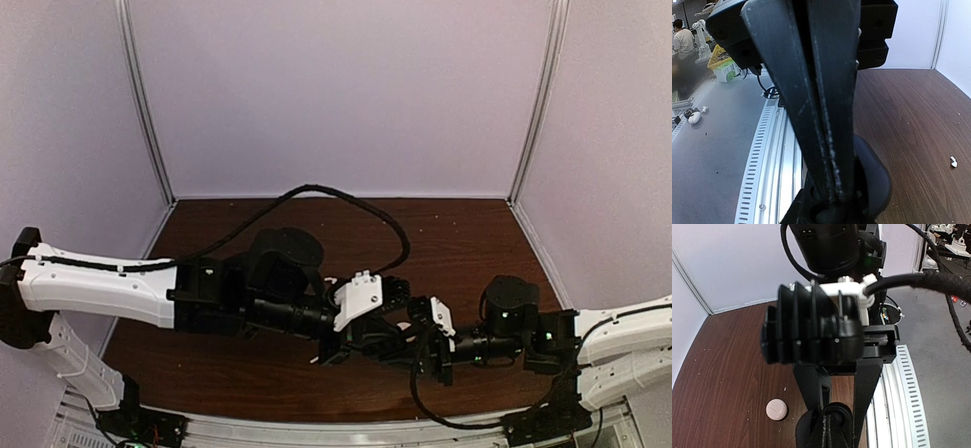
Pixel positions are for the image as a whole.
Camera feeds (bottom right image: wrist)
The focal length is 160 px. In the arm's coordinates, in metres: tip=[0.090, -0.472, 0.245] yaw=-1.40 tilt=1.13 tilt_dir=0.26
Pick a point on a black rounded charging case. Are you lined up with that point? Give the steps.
Black rounded charging case: pixel (805, 429)
Where the gripper would land if it went straight down: (846, 441)
Gap right in the picture ≈ -0.014 m
Gap up in the picture ≈ -0.005 m (measured in the arm's xy plane; from this camera angle, the point appears above the landing spot)
Picture right, in the arm's axes = (cos(yaw), sin(yaw)) = (cos(-1.40), sin(-1.40)) = (0.170, -0.985)
Picture up, in the arm's axes = (-sin(yaw), cos(yaw)) = (0.985, 0.170)
Move = gap right × picture right + gap up × picture up = -0.014 × (0.170, -0.985) + (-0.005) × (0.985, 0.170) = (-0.007, 0.013) m
Target = tip + move = (0.090, -0.472) + (-0.007, 0.013) = (0.083, -0.459) m
Distance to move = √((-0.007)² + 0.013²) = 0.015 m
Lined up (within 0.02 m)? 0.015 < 0.02, so yes
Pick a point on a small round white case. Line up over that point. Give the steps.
Small round white case: pixel (777, 409)
Where the gripper would land if it went straight down: (846, 441)
Gap right in the picture ≈ -0.144 m
Gap up in the picture ≈ 0.064 m
Picture right, in the arm's axes = (cos(yaw), sin(yaw)) = (cos(-1.40), sin(-1.40)) = (0.170, -0.985)
Picture up, in the arm's axes = (-sin(yaw), cos(yaw)) = (0.985, 0.170)
Move = gap right × picture right + gap up × picture up = -0.144 × (0.170, -0.985) + 0.064 × (0.985, 0.170) = (0.039, 0.153) m
Target = tip + move = (0.090, -0.472) + (0.039, 0.153) = (0.129, -0.319) m
Distance to move = √(0.039² + 0.153²) = 0.158 m
Lined up before moving (within 0.02 m)? 0.158 ≥ 0.02, so no
